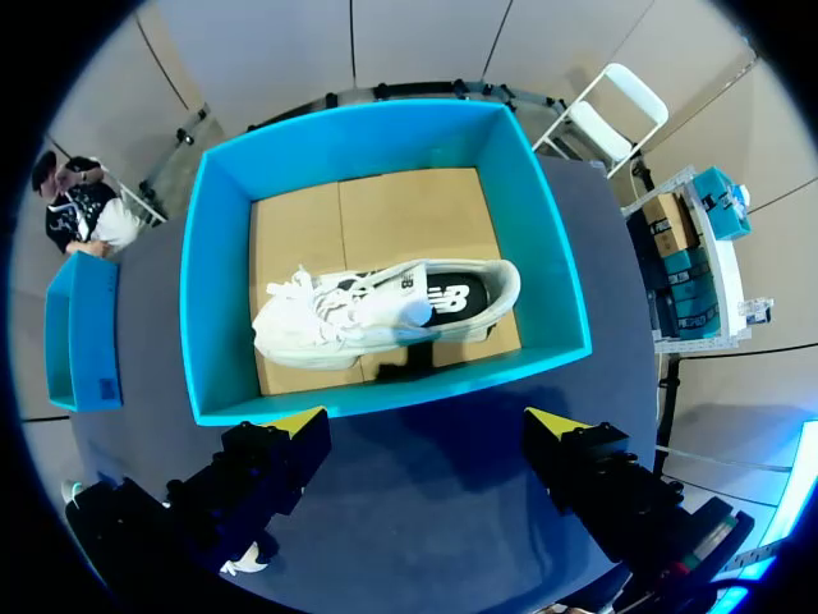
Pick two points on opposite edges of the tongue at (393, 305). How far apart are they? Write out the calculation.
Physical size ≈ 4.3 cm
Endpoints: (393, 276), (393, 325)
Size in the image = 325 - 276 = 49 px
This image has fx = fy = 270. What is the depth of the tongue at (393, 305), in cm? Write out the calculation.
Depth = focal length × physical size / size in the image = 270 × 4.3 / 49 = 23.7 cm
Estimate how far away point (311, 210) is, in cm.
33.4
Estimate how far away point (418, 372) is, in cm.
31.8
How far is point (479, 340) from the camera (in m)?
0.339
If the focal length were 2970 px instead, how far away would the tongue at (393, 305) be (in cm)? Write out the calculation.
Depth = focal length × physical size / size in the image = 2970 × 4.3 / 49 = 260.6 cm
